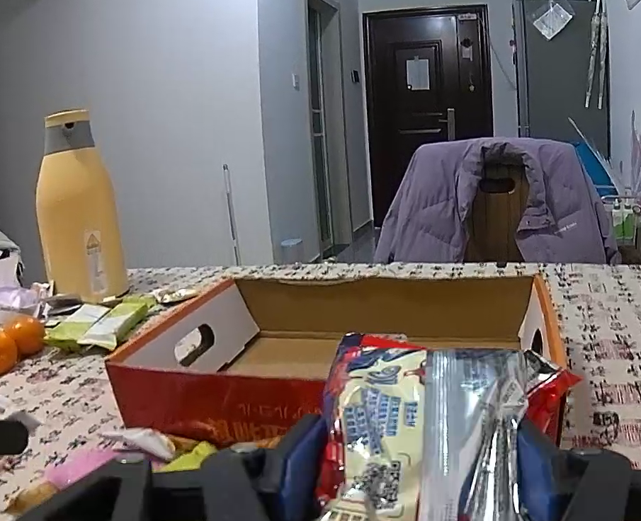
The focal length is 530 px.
depth to the spot at pixel (350, 66) (feet) ... 15
the spot at pixel (535, 90) z distance from camera (feet) ... 9
the spot at pixel (167, 100)-the spot at pixel (69, 275) closer to camera ... spot at pixel (69, 275)
the spot at pixel (219, 115) range from camera (feet) ... 10
depth at the spot at pixel (570, 146) (feet) ... 4
